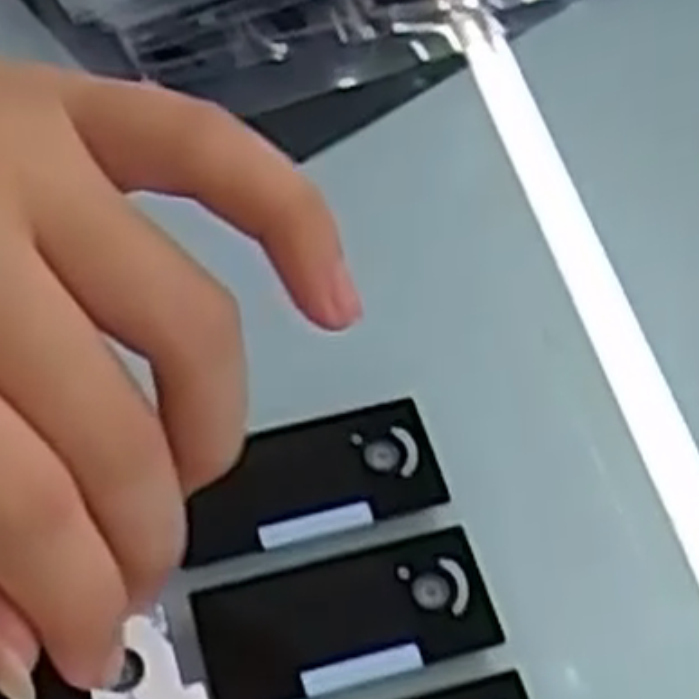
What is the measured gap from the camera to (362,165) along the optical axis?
37.3 centimetres

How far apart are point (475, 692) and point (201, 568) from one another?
6.1 cm

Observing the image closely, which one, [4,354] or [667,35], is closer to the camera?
[4,354]

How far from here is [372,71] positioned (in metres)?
0.38

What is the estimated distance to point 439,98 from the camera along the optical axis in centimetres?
36.9

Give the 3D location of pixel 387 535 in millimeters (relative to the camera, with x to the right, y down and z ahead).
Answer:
(8, 39, 303)

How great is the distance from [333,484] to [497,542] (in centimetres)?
16.9

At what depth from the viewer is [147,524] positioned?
232mm

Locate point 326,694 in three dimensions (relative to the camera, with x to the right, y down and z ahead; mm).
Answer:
(-5, 68, 285)

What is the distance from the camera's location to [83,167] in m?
0.22

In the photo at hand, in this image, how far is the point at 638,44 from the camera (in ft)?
1.36

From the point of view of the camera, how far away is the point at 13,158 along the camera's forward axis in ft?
0.72

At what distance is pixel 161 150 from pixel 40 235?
2.3 centimetres

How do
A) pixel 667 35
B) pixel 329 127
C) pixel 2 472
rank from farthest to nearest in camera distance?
1. pixel 667 35
2. pixel 329 127
3. pixel 2 472

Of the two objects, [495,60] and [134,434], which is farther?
[495,60]

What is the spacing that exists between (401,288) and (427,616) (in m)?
0.14

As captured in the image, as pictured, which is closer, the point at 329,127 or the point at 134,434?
the point at 134,434

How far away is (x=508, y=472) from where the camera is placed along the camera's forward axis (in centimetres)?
45.4

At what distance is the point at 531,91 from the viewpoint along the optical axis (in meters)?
0.42

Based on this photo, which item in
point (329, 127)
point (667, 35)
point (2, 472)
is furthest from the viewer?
point (667, 35)

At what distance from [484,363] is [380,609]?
0.15 meters

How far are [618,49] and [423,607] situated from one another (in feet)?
0.63

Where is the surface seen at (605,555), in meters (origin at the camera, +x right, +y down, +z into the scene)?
(0.083, 0.066, 0.470)
